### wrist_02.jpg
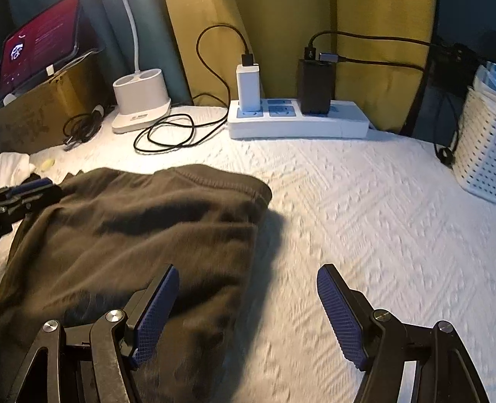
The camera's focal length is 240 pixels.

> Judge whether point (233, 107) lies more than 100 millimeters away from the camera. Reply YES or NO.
YES.
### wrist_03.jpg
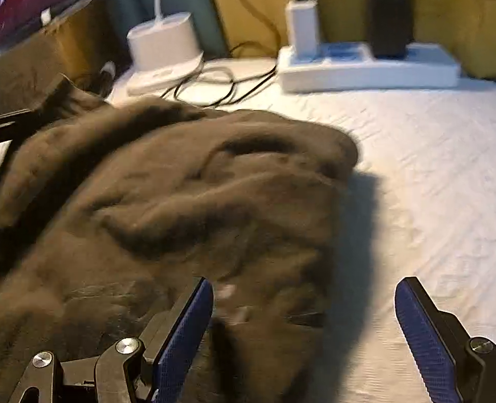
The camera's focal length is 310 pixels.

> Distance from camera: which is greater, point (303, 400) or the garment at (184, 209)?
The garment at (184, 209).
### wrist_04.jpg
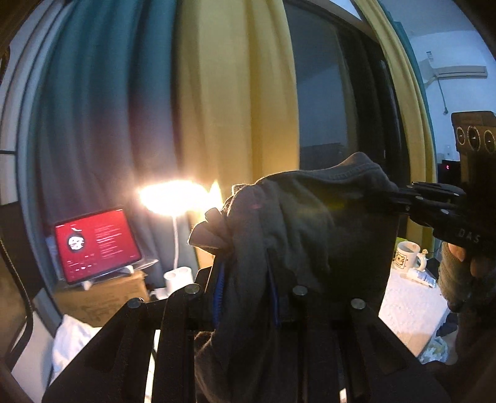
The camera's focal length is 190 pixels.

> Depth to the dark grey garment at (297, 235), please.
121 millimeters.
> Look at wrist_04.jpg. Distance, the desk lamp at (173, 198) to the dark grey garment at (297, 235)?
385 millimeters.
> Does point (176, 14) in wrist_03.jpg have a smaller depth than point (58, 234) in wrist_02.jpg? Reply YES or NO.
NO.
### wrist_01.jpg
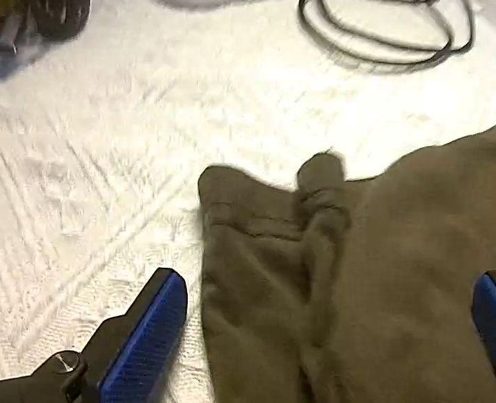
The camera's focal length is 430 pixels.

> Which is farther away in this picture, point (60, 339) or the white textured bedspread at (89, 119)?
The white textured bedspread at (89, 119).
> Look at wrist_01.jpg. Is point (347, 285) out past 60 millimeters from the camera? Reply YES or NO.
YES.
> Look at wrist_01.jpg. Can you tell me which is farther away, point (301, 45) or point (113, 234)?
Point (301, 45).
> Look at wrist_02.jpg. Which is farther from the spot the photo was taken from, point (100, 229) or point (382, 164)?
Point (382, 164).
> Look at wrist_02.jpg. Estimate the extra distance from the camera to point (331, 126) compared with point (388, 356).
228 millimeters.
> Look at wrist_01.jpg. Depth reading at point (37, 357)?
114 millimeters.
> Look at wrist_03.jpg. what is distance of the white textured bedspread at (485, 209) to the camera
154 millimeters.
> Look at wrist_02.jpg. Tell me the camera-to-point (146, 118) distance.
339 millimeters.
